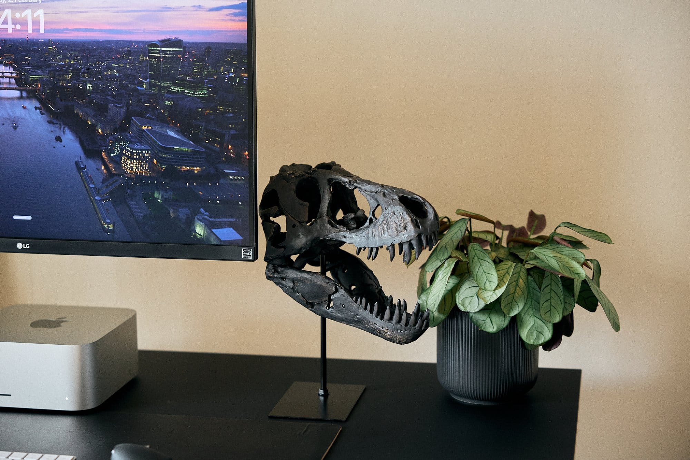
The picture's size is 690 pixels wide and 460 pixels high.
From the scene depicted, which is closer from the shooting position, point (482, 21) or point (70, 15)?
point (70, 15)

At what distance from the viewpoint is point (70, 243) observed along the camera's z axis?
1.10m

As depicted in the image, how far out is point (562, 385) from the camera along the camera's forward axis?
1.17 meters

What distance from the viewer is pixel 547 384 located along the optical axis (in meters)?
1.18

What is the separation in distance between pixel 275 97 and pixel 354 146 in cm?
20

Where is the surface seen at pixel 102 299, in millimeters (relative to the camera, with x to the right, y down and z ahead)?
(-565, 162, 1573)

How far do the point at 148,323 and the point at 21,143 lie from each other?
601 mm

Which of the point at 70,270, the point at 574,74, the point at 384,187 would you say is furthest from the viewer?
the point at 70,270

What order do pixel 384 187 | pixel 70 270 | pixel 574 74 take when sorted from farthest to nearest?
pixel 70 270
pixel 574 74
pixel 384 187

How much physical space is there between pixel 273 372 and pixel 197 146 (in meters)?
0.45

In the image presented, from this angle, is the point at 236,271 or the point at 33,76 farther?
the point at 236,271

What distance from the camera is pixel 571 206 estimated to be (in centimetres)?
135

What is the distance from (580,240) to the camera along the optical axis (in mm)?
1085

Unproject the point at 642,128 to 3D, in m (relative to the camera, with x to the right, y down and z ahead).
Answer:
(0.57, -0.20, 1.30)

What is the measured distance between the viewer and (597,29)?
4.23 feet

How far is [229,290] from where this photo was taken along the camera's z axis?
59.7 inches

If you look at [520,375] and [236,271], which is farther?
[236,271]

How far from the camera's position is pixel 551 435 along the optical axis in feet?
3.20

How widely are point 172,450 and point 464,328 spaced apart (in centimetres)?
46

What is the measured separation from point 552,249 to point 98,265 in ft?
3.43

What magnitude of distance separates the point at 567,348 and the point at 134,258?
38.7 inches

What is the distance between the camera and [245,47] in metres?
1.02

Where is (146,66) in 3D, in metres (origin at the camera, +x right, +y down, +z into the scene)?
(-0.31, -0.26, 1.05)
